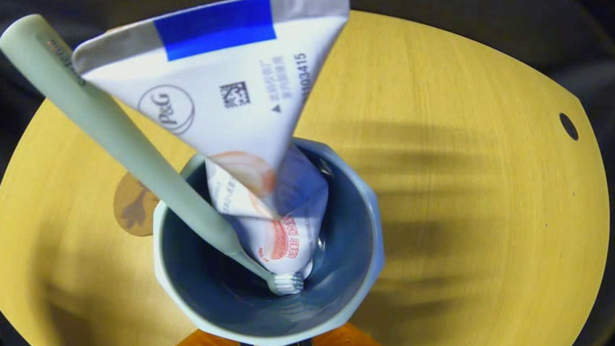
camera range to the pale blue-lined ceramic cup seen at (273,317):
8 cm
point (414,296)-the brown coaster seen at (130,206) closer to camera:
point (414,296)
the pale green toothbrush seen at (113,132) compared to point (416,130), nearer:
the pale green toothbrush seen at (113,132)
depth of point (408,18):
34 cm
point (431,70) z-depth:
29 cm
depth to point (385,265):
20 cm
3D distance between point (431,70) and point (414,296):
30 cm
